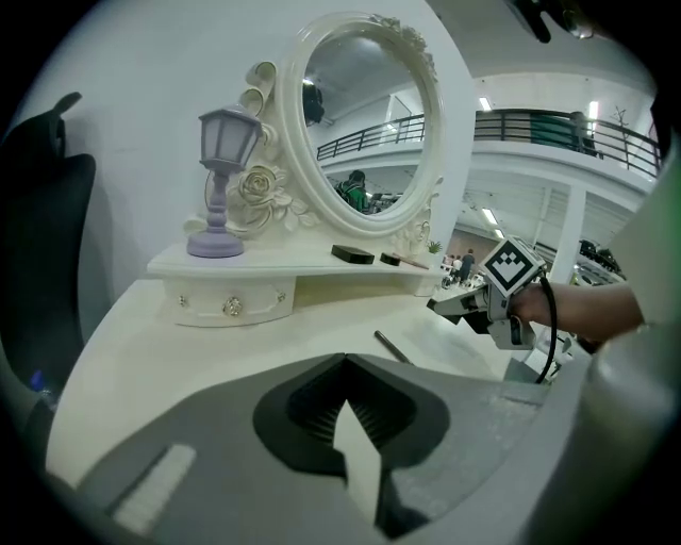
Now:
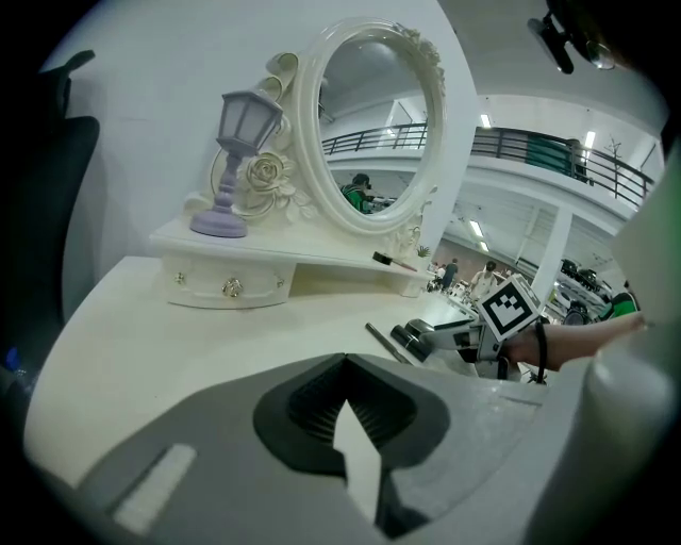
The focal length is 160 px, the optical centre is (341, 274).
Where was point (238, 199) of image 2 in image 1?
[235, 216]
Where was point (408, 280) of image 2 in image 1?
[419, 279]
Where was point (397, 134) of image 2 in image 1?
[398, 128]
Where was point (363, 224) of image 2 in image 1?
[366, 225]
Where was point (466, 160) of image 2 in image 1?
[470, 146]
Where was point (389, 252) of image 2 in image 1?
[399, 251]
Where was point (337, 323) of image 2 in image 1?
[344, 333]
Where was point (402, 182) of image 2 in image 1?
[409, 176]
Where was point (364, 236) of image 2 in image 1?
[369, 238]
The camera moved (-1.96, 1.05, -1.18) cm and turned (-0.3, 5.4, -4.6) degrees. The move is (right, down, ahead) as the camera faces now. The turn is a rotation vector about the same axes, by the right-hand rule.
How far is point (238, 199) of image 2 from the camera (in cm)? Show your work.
In image 1: (235, 216)
Lens distortion: too large to triangulate
Depth by eye: about 23.2 cm
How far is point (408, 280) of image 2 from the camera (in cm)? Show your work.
In image 1: (419, 279)
Lens distortion: small
Without the rotation = (419, 279) rotated by (0.3, -5.4, 4.6) degrees = (401, 283)
Shift in x = 401 - 408 = -7 px, too small to triangulate
Depth by eye: about 49.0 cm
